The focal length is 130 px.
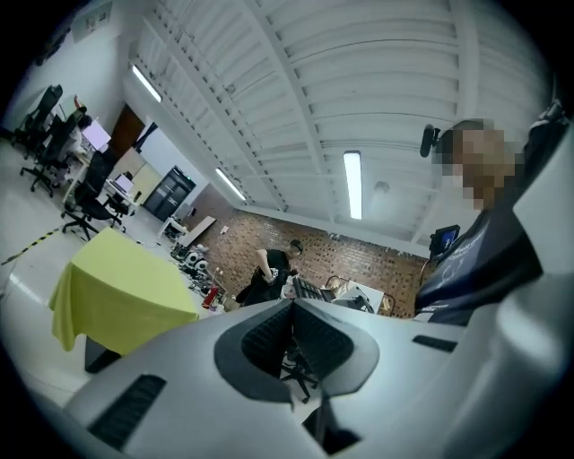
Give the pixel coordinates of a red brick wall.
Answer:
(360,261)

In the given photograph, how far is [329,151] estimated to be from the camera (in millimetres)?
1678

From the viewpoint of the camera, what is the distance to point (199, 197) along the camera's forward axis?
7.35 m

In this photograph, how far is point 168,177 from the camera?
588.0cm

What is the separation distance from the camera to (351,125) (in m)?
1.24

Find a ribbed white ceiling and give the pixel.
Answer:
[360,80]

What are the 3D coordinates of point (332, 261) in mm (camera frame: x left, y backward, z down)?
(-793, -2397, 559)

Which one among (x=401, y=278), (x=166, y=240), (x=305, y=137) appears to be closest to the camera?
(x=305, y=137)

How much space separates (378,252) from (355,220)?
79.1cm

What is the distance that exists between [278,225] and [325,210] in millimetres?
1219

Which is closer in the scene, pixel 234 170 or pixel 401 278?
pixel 401 278

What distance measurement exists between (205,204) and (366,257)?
23.468 ft

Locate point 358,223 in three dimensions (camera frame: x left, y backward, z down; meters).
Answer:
(-1.413, -2.593, -0.151)

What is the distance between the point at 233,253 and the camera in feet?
11.59

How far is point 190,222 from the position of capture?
19.454 feet

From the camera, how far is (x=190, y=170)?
669.7 centimetres

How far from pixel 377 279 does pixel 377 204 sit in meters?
1.23

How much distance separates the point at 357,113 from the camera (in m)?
1.08

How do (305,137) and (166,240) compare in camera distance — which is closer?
(305,137)
